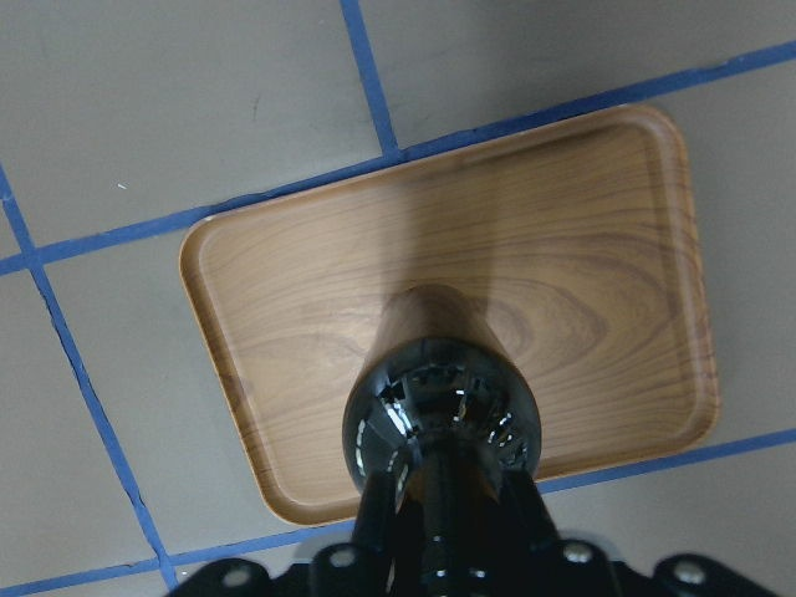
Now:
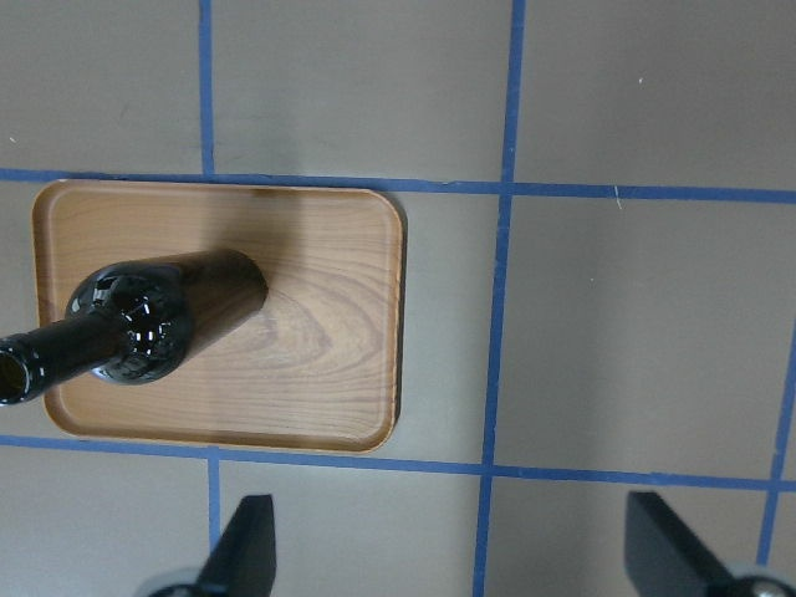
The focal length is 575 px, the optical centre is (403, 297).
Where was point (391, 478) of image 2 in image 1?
[717, 469]
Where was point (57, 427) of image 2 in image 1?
[286, 521]
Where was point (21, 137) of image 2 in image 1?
[136, 180]
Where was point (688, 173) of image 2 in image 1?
out of view
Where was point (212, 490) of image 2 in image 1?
hidden
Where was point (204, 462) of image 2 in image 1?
hidden
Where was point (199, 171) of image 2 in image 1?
[378, 152]
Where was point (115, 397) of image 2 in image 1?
[344, 466]
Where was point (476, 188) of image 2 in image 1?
[769, 56]
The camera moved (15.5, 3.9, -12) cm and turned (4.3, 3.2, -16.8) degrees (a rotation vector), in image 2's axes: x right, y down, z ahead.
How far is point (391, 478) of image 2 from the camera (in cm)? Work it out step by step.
Match in image 1: (717, 469)
Lens distortion: small
Corrected for the turn = (717, 469) rotated by (-4.3, -3.2, 16.8) degrees = (617, 592)
Shift in x = 617 − 391 = 226 px
Pixels from centre = 617 − 403 = 214 px
Depth = (focal length × move right − pixels from centre × move ahead) ÷ shift = (575 × 15.5 − 214 × (-12)) ÷ 226 = (8912.5 − (-2568)) ÷ 226 = 11480.5 ÷ 226 = 50.8 cm
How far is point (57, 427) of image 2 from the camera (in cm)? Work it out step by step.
Match in image 1: (286, 521)
Lens distortion: small
Corrected for the turn = (286, 521) rotated by (-4.3, -3.2, 16.8) degrees = (179, 525)
Shift in x = 179 − 57 = 122 px
Pixels from centre = 179 − 403 = -224 px
Depth = (focal length × move right − pixels from centre × move ahead) ÷ shift = (575 × 15.5 − (-224) × (-12)) ÷ 122 = (8912.5 − 2688) ÷ 122 = 6224.5 ÷ 122 = 51.0 cm
